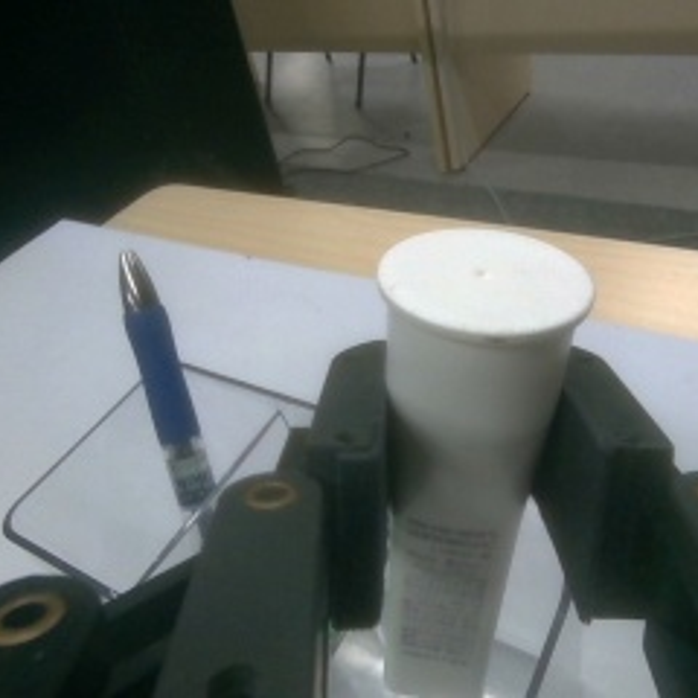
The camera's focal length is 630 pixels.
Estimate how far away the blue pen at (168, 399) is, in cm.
17.8
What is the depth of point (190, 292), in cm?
39.6
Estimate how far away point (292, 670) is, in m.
0.047
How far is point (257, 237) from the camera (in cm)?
47.1
